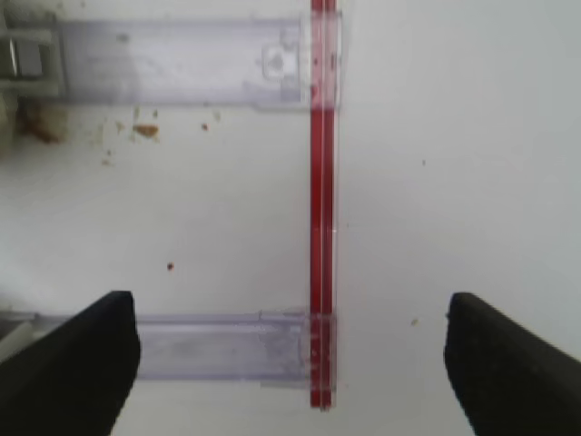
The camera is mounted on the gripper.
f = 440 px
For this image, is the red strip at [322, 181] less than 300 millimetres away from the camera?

yes

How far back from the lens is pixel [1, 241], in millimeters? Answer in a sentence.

Looking through the camera, pixel [1, 241] is about 205 millimetres away.

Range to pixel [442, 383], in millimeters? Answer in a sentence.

The range from the camera to pixel [442, 383] is 218 millimetres.

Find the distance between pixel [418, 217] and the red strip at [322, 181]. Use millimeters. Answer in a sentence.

The distance from pixel [418, 217] to the red strip at [322, 181] is 46 millimetres.

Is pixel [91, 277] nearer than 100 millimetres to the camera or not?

no

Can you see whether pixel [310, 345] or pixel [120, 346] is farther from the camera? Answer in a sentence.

As for pixel [310, 345] and pixel [120, 346], the farther away is pixel [310, 345].

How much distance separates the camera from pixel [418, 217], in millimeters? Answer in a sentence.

From where the picture was taken, pixel [418, 217] is about 200 millimetres away.

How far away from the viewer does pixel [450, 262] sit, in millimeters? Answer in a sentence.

Relative to the camera, pixel [450, 262] sits at a depth of 204 millimetres.

